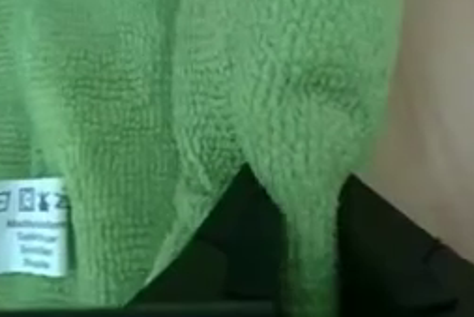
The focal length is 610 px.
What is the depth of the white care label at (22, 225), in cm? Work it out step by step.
Real span ≈ 2.0 cm
Edges: (21, 272), (24, 180)
Span in the image = √((24 - 21)² + (272 - 180)²) = 92 px
Distance from the camera = focal length · real span / span in the image = 610 · 2.0 / 92 = 13.3 cm
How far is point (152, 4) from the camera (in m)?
0.133
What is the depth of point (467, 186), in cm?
11.4
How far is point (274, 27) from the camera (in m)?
0.102
